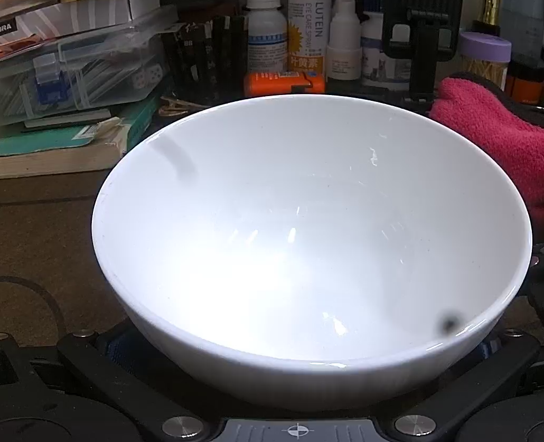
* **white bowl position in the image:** (311, 229)
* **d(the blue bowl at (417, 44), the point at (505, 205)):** Can't see any blue bowl.
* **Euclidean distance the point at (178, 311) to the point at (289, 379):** 6.6 centimetres.
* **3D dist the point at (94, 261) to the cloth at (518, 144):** 20.8 centimetres.
